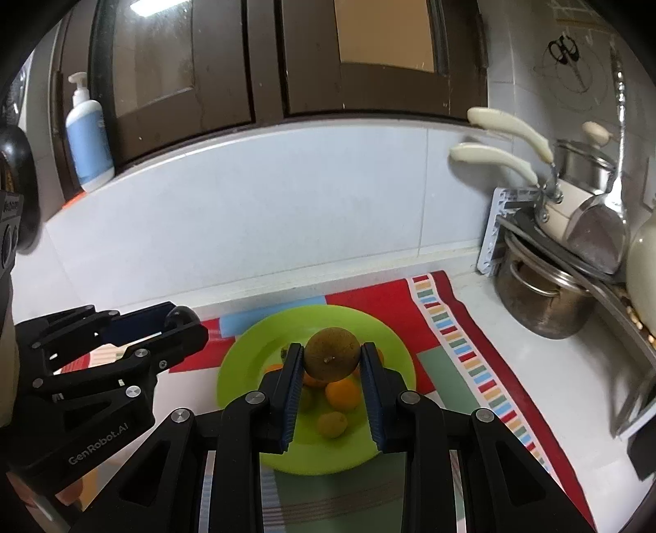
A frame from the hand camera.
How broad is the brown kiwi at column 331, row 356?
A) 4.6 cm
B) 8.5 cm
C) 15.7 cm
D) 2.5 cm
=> D) 2.5 cm
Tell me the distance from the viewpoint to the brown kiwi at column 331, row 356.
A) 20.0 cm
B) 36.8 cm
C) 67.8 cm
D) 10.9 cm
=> D) 10.9 cm
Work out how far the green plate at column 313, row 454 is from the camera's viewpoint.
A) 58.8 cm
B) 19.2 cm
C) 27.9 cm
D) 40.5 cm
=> B) 19.2 cm
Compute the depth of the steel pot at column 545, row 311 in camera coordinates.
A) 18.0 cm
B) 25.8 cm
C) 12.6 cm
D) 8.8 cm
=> B) 25.8 cm
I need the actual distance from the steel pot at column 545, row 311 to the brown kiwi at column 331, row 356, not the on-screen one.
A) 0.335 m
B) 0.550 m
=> A) 0.335 m
